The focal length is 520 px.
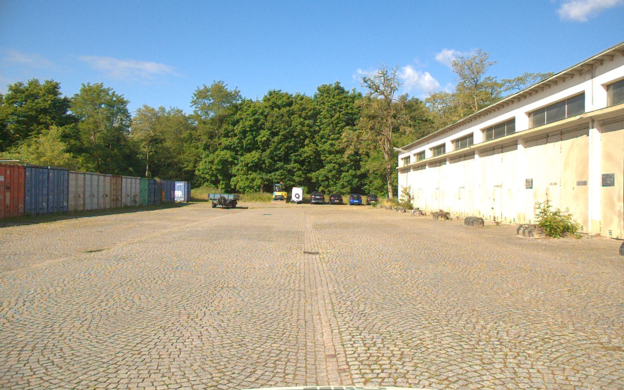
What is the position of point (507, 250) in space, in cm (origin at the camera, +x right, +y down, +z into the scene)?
(482, 142, 1331)

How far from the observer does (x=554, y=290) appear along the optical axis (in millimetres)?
8002

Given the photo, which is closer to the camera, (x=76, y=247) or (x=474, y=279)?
(x=474, y=279)

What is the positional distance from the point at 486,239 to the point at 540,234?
5.88 ft

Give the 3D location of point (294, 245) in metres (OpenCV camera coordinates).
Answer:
(-0.70, 1.59, 16.31)

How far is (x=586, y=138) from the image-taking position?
60.7 feet

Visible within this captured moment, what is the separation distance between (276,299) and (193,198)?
6599cm

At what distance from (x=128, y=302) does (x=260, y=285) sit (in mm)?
2292

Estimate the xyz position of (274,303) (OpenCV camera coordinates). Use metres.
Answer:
(-0.62, 1.55, 7.69)

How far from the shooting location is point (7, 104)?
63.4 m

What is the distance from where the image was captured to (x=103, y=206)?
124 feet

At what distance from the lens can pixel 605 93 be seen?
1729cm

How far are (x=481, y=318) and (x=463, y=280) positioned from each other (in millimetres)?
2738

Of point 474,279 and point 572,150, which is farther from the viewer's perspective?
point 572,150

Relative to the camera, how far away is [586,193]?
18.5 metres

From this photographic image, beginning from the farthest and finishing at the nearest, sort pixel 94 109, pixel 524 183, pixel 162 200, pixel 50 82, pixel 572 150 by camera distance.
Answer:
pixel 94 109
pixel 50 82
pixel 162 200
pixel 524 183
pixel 572 150

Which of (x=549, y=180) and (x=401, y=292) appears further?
(x=549, y=180)

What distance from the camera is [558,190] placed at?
67.3 feet

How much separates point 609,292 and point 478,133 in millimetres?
22566

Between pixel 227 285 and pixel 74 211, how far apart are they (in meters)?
27.4

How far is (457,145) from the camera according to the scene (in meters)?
34.0

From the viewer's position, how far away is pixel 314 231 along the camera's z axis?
22011 millimetres

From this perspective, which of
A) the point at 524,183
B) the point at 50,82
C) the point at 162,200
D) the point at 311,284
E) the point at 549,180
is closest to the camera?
the point at 311,284
